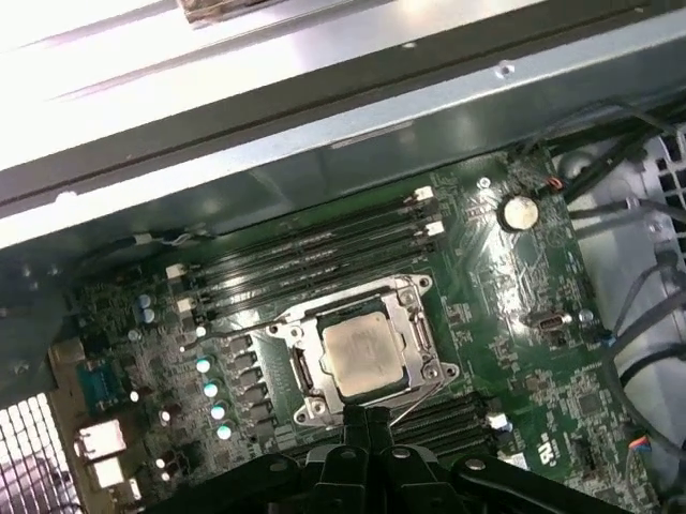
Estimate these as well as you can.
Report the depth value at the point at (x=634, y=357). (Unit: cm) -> Around 26cm
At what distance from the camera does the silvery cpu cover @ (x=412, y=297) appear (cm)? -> Around 25cm
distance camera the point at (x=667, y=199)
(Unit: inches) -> Around 10in
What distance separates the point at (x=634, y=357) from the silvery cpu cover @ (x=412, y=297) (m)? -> Around 0.15m
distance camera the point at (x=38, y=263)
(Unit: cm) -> Around 19cm
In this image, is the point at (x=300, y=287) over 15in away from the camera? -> No
